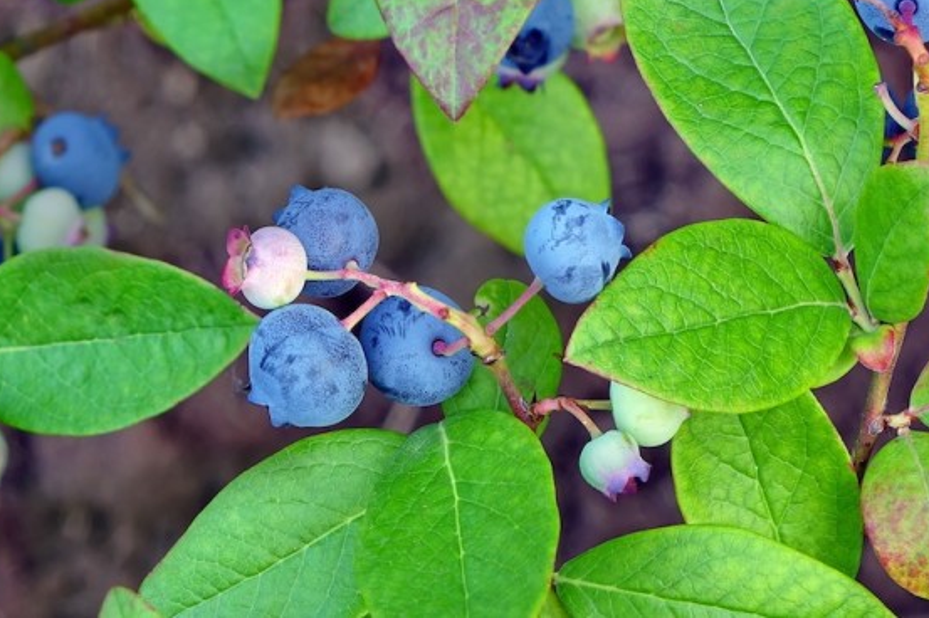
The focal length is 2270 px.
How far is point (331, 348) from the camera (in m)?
0.246
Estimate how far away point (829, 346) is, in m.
0.251
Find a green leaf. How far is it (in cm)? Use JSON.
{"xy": [750, 59], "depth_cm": 25.8}
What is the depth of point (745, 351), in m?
0.248
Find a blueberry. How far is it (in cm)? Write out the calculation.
Pixel: (304, 368)
Opposite edges: (267, 314), (341, 418)
Size in pixels = sqrt((341 - 267)^2 + (418 - 314)^2) = 128 px
Actual size ≈ 1.4 cm
Depth = focal length * actual size / size in pixels = 2270 * 1.4 / 128 = 24.8 cm
